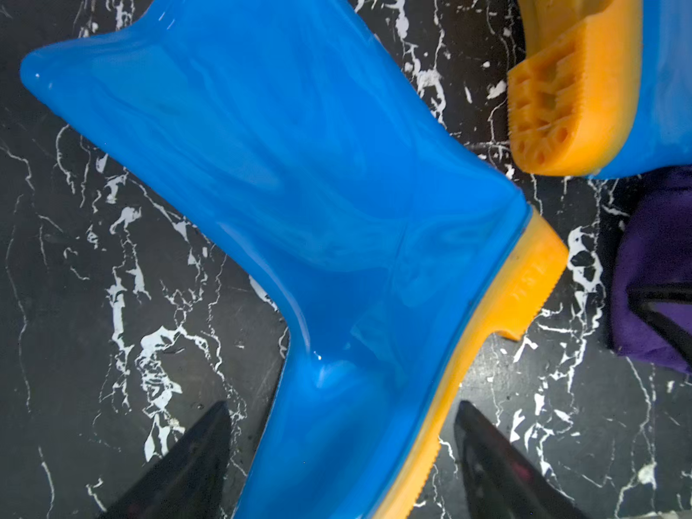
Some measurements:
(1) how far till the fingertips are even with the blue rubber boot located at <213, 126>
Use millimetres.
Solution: 118
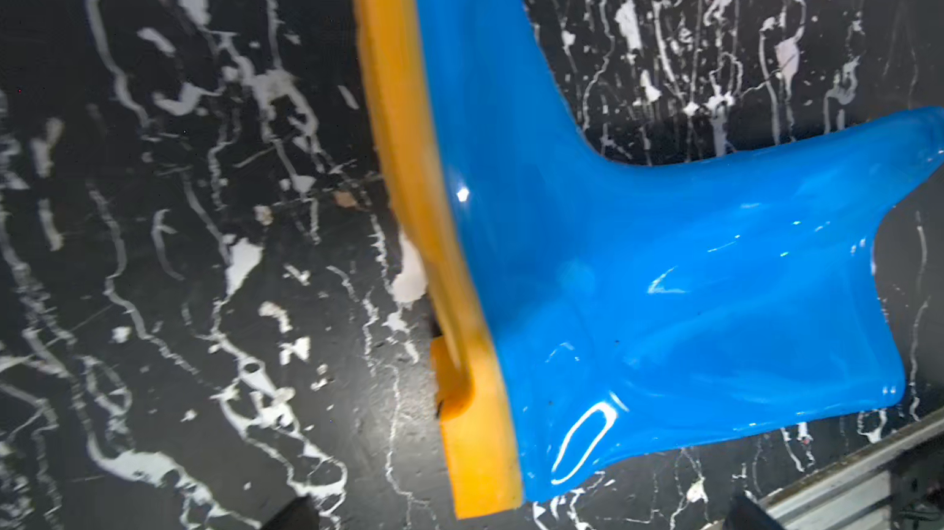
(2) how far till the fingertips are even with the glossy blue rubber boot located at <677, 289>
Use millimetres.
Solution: 127
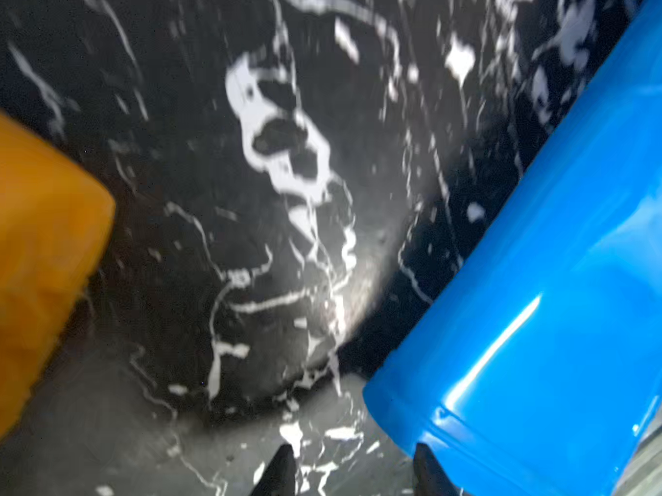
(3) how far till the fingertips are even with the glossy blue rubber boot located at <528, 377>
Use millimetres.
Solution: 21
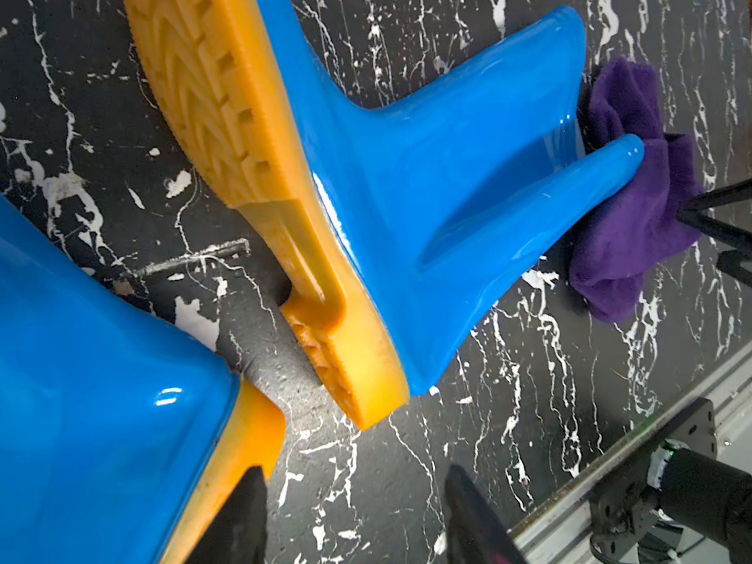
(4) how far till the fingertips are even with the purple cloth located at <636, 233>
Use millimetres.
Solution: 239
